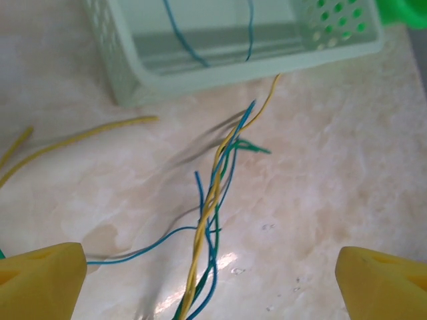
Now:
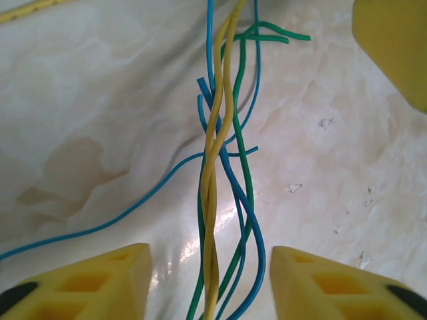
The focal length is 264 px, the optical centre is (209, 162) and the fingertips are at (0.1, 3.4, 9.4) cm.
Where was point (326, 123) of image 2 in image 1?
[267, 227]
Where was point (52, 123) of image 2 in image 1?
[92, 215]
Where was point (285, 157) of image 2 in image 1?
[235, 249]
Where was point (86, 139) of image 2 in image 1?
[109, 226]
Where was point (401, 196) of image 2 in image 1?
[324, 287]
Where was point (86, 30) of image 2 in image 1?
[124, 161]
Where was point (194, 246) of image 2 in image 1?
[162, 305]
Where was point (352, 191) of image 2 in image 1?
[284, 279]
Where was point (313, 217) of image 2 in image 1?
[251, 295]
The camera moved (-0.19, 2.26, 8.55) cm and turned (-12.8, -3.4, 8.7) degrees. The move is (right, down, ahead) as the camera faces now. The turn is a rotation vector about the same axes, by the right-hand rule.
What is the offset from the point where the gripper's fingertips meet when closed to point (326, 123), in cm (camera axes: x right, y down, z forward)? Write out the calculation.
In image 1: (267, 227)
Lens distortion: small
With the camera's turn undone = (267, 227) rotated by (12.8, 3.4, -8.7) degrees = (287, 157)
Disparity in x = 287 - 326 = -39 px
Pixels from centre = 287 - 209 = 78 px
Depth = (focal length · move right - pixels from centre · move ahead) / disparity = (264 · (-0.19) - 78 · 8.55) / (-39) = (-50.16 - 666.9) / (-39) = -717.06 / (-39) = 18.4 cm
Right of the camera ≈ 8.3 cm
Down from the camera ≈ -2.8 cm
From the fingertips = (right, down, depth) - fingertips = (8.3, -2.8, 18.4) - (0.1, 3.4, 9.4) = (8.2, -6.2, 9.0) cm
If I closed now, would that point be between the fingertips? no
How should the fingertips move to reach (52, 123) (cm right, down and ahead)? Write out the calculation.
In image 1: (92, 215)
Lens distortion: small
With the camera's turn undone = (92, 215) rotated by (12.8, 3.4, -8.7) degrees = (117, 170)
Disparity in x = 117 - 52 = 65 px
Pixels from centre = 117 - 209 = -92 px
Depth = (focal length · move right - pixels from centre · move ahead) / disparity = (264 · (-0.19) - (-92) · 8.55) / 65 = (-50.16 - (-786.6)) / 65 = 736.44 / 65 = 11.3 cm
Right of the camera = (x - centre x) · depth / focal length = (52 - 209) · 11.3 / 264 = -6.7 cm
Down from the camera = (y - centre y) · depth / focal length = (123 - 162) · 11.3 / 264 = -1.7 cm
From the fingertips = (right, down, depth) - fingertips = (-6.7, -1.7, 11.3) - (0.1, 3.4, 9.4) = (-6.8, -5.1, 1.9) cm
If I closed now, would that point be between the fingertips? no
